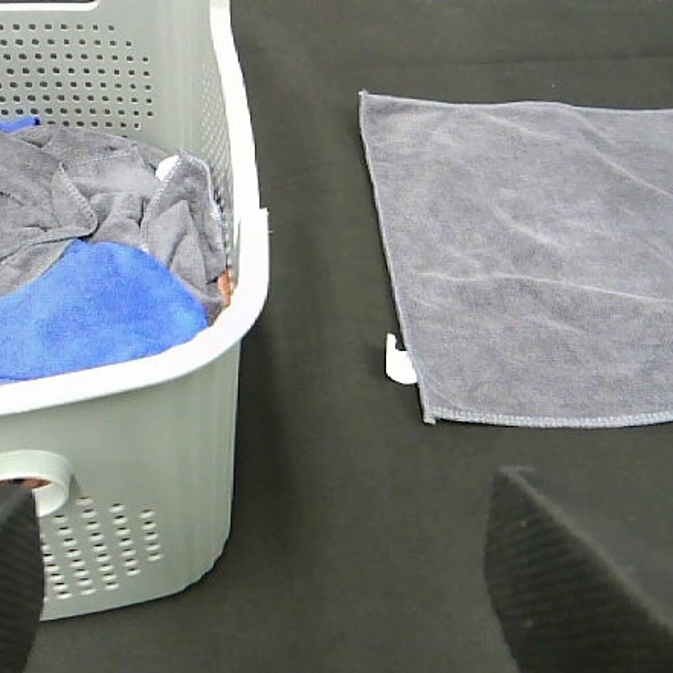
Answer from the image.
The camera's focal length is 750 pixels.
> Moving forward 10 centimetres along where it's aimed, does the hand stay short of the small white tag at (400, 370)? (Y/N)
Y
> For alignment with the small white tag at (400, 370), would you move the gripper left or right?
right
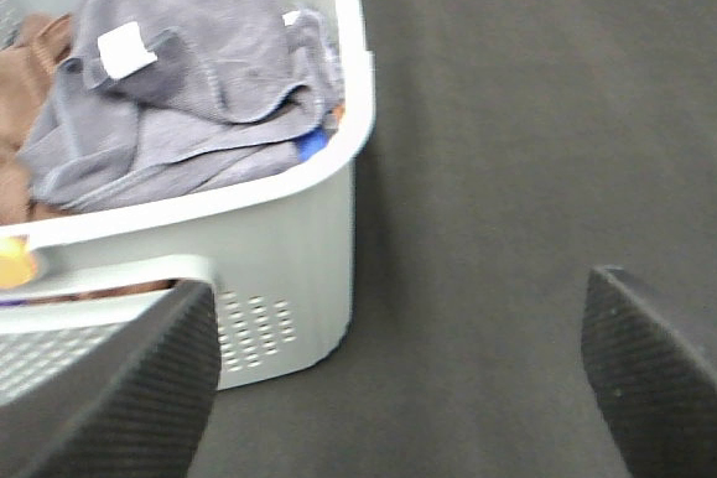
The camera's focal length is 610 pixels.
> Moving forward 60 centimetres along where it's aimed, does the hand stay short of the small white tag at (125, 55)? (Y/N)
N
> For alignment with the small white tag at (125, 55), would you move the gripper left or right?
left
